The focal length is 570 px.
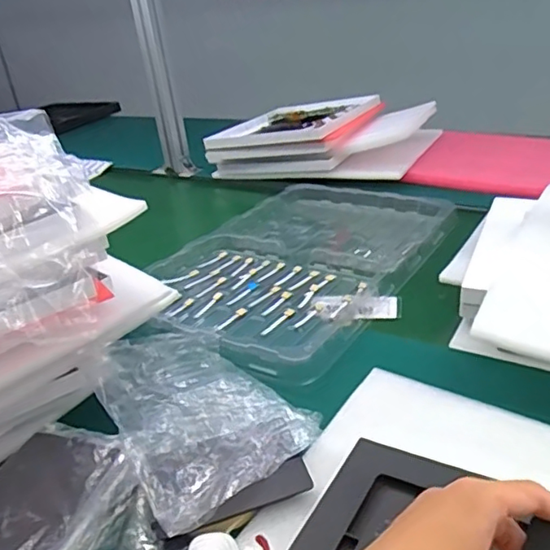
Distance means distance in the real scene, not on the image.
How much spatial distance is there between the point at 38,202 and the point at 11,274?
0.07 meters

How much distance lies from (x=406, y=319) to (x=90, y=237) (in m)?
0.36

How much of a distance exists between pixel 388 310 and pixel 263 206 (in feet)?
1.16

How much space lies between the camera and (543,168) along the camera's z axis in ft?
3.29

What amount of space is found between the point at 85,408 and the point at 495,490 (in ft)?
1.44

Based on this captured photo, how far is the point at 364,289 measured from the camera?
27.97 inches

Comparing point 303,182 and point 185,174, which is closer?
point 303,182

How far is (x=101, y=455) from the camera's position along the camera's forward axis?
447mm

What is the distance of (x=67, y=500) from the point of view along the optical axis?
0.42 meters

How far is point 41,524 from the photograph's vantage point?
0.41 meters

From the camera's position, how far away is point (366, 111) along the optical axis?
1109mm

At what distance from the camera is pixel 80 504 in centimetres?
41.9

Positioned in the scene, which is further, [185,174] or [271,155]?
[185,174]

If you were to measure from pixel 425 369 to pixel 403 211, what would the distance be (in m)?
0.40

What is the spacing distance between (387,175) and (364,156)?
0.07 meters

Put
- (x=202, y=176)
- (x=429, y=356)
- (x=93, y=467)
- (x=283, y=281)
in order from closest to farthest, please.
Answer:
(x=93, y=467) < (x=429, y=356) < (x=283, y=281) < (x=202, y=176)

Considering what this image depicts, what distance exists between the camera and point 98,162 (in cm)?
129.8

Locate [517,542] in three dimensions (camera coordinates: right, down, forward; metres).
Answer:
(0.131, 0.144, 0.303)

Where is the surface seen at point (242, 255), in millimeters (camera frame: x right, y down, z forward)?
(-48, -30, 843)

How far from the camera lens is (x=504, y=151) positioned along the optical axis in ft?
3.53

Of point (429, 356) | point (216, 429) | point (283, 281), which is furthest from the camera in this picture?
point (283, 281)

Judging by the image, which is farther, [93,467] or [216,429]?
[216,429]

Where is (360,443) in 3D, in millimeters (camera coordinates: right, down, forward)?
(69, 135, 454)
